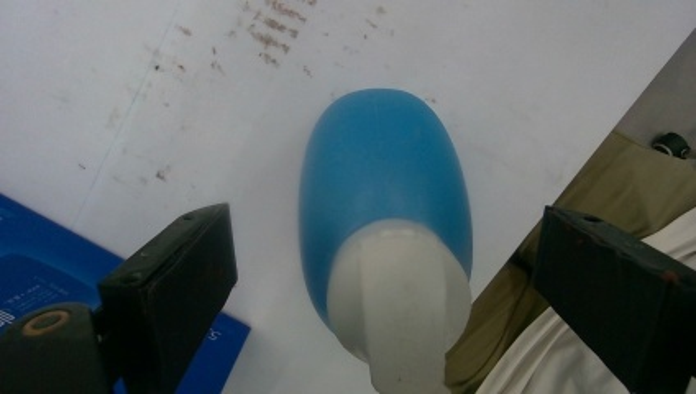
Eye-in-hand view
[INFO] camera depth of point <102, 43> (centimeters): 24.1
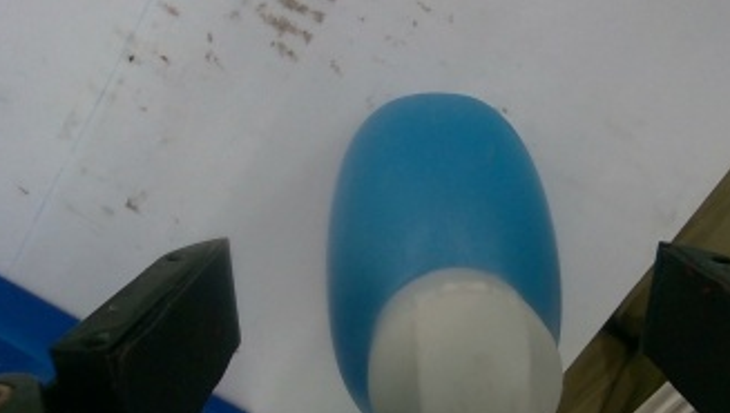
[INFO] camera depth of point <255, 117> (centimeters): 25.7
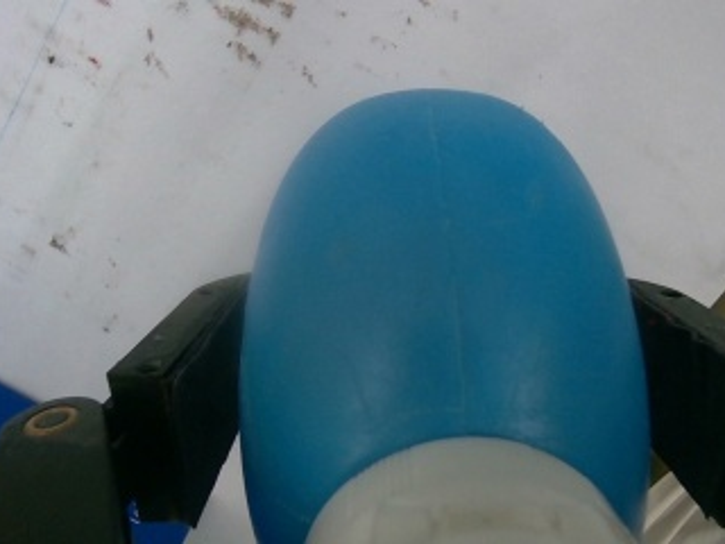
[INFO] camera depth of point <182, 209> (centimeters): 21.5
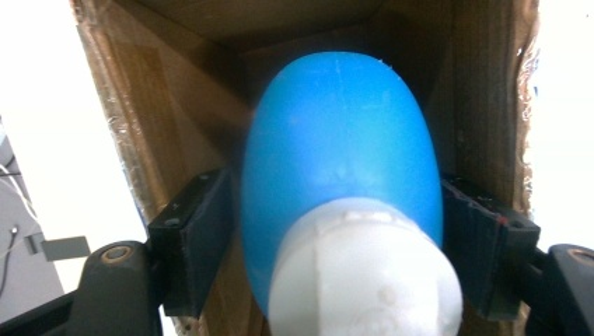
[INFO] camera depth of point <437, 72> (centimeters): 10.9
